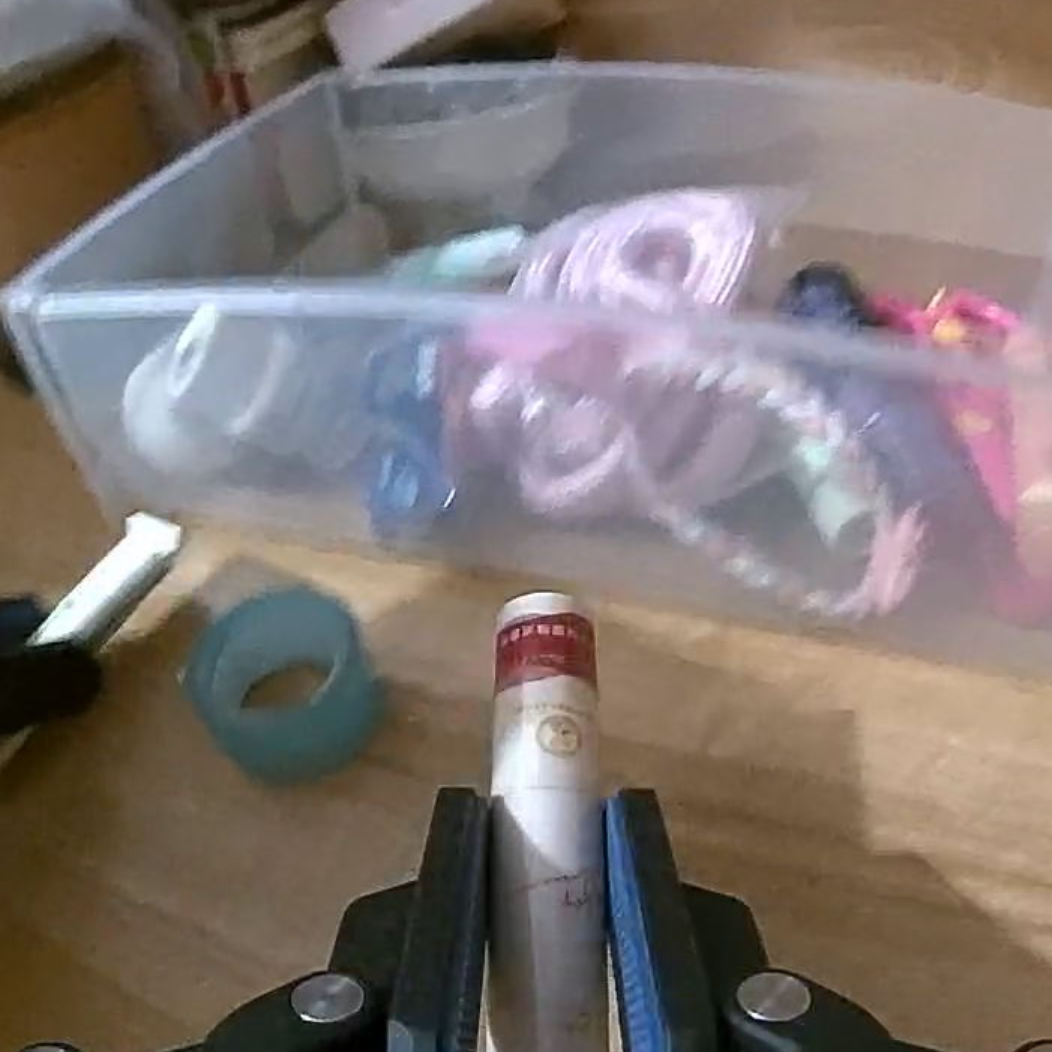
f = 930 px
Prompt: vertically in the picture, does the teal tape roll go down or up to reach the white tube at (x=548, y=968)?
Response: Down.

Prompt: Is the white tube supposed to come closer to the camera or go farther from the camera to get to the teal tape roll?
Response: Farther.

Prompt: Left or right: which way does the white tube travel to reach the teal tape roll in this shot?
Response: Left.

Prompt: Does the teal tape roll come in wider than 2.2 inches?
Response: Nope.

